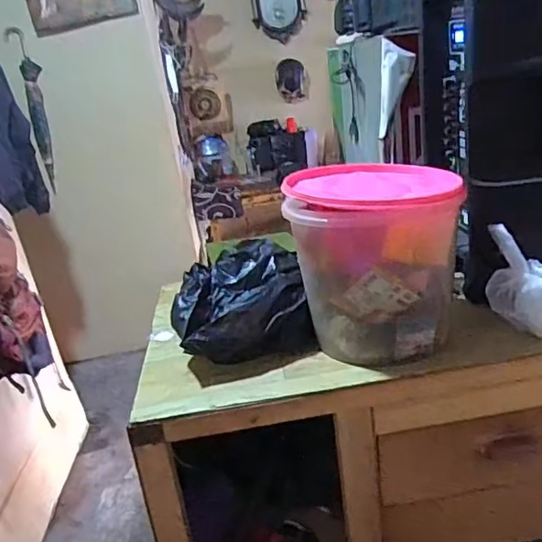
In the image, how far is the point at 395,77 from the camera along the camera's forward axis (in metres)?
1.341

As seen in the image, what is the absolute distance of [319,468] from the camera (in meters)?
0.981

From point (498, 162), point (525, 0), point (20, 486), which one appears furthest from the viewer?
point (20, 486)

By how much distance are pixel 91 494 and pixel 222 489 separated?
5.343ft

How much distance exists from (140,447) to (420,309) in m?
0.436

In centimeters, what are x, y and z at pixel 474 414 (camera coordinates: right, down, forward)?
(30.2, 21.2, 82.2)

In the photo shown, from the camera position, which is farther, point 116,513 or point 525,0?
point 116,513

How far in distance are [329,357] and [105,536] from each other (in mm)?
1601

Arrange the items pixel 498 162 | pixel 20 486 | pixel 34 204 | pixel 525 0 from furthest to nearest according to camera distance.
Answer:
pixel 34 204
pixel 20 486
pixel 498 162
pixel 525 0

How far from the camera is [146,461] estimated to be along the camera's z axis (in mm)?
781

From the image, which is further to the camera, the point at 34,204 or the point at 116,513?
the point at 34,204

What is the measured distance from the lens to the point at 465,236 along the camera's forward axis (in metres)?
0.942

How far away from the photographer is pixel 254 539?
930 mm

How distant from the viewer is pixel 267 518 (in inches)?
37.22

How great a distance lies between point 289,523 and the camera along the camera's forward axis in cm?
95.3

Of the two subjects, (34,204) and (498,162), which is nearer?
(498,162)

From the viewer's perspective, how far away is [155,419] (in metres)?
0.760

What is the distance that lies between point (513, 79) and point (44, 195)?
206.0 cm

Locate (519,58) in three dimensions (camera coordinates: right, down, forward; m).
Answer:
(0.351, -0.301, 0.784)

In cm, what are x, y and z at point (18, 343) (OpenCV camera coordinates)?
(-78.9, 22.8, 173.7)

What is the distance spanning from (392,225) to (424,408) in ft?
0.914

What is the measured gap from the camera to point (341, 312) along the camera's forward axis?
0.784 metres

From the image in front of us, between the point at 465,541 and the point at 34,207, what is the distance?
2062 millimetres
